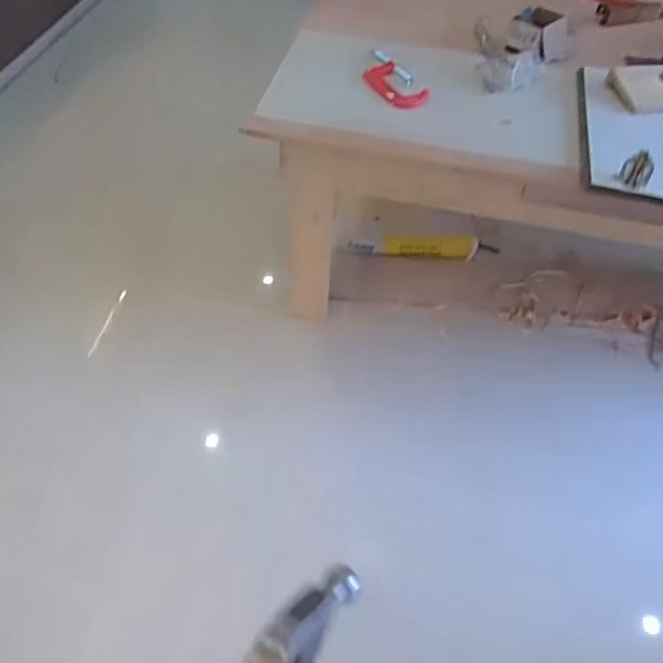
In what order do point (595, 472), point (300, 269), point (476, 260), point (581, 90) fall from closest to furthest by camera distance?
1. point (581, 90)
2. point (300, 269)
3. point (595, 472)
4. point (476, 260)

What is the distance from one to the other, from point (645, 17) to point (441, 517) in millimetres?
1755

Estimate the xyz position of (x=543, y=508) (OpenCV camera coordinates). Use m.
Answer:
(0.741, 0.619, 2.092)

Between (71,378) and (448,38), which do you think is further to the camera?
(71,378)

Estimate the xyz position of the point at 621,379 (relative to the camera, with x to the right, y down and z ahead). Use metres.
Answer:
(0.977, 0.163, 2.019)

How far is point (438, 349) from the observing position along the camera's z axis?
7.016ft

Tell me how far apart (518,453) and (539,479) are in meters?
0.112

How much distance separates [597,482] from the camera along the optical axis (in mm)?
2020

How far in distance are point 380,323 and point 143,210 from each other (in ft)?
3.190

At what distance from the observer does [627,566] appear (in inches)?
76.93

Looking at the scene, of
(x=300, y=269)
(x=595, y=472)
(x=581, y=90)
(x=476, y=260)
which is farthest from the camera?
(x=476, y=260)

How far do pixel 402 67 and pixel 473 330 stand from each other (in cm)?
98.9

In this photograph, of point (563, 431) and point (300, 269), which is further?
point (563, 431)

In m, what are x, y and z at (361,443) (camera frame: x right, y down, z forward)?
(0.107, 0.395, 2.108)

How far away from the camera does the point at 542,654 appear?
2.061 meters

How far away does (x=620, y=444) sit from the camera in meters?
2.012

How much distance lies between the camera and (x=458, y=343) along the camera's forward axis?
7.001 feet

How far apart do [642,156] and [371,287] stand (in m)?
1.099

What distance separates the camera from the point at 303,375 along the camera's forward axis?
2.006m

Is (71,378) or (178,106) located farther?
(178,106)

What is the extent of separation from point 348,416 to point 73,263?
109.4 centimetres

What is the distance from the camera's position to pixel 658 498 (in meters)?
1.917

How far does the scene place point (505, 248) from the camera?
250.0 cm
